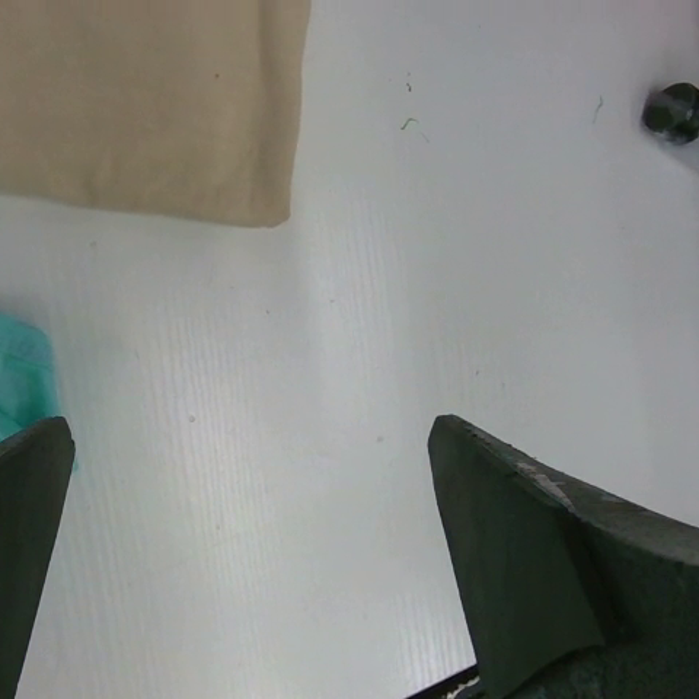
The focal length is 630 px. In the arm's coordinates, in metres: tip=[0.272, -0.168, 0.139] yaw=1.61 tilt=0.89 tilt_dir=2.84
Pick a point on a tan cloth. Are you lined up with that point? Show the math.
Tan cloth: pixel (95, 102)
Spot straight below the gripper: (135, 379)
Gap right in the picture: about -0.018 m
Gap up in the picture: about 0.106 m
Picture right, in the arm's axes = (cos(yaw), sin(yaw)) = (cos(1.61), sin(1.61)) = (-0.039, 0.999)
Picture up, in the arm's axes = (-sin(yaw), cos(yaw)) = (-0.999, -0.039)
Move = gap right * picture right + gap up * picture up = -0.018 * (-0.039, 0.999) + 0.106 * (-0.999, -0.039) = (-0.105, -0.022) m
New position = tip + move = (0.272, -0.168) + (-0.105, -0.022) = (0.167, -0.190) m
Length of the move = sqrt((-0.105)^2 + (-0.022)^2) = 0.107 m
Lined up (within 0.02 m)? 0.107 >= 0.02, so no
